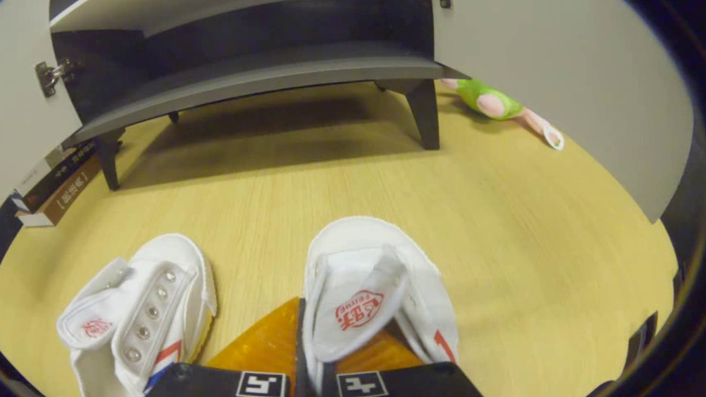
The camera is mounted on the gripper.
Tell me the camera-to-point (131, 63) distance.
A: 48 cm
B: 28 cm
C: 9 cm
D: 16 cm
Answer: B
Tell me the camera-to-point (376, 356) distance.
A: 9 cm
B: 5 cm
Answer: A
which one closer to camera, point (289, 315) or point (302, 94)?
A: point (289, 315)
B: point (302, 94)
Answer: A
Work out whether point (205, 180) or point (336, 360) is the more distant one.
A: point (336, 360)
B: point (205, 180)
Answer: B
